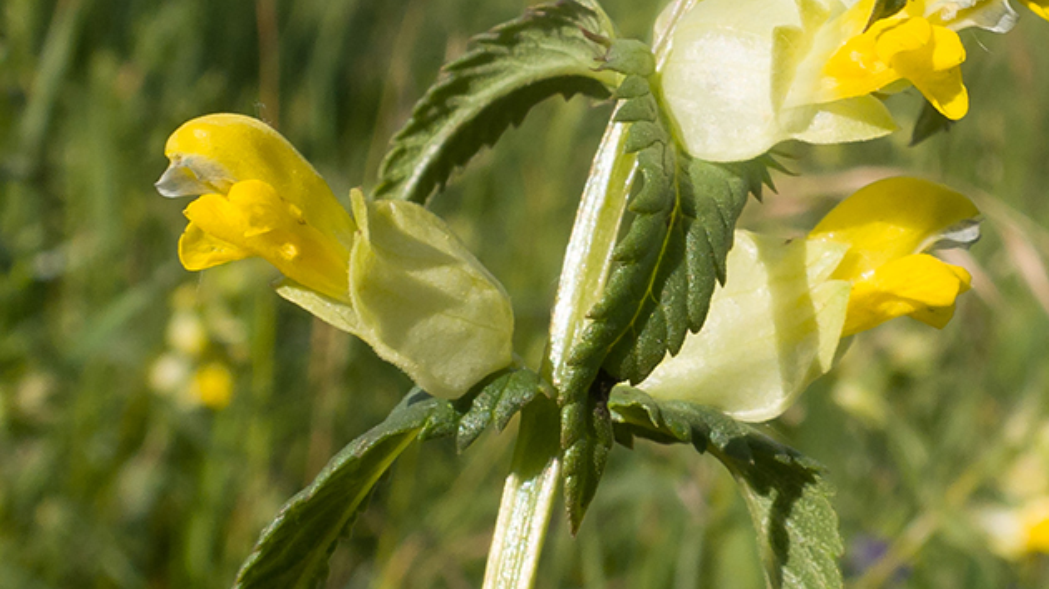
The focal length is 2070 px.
| the yellow flower @ x=341, y=253 real-world length (centimeters) | 2.4 |
| the flower tube @ x=827, y=47 distance from lens (centimeters) | 11.9 |
| the yellow flower @ x=341, y=253 observed depth (centimeters) | 12.7 |
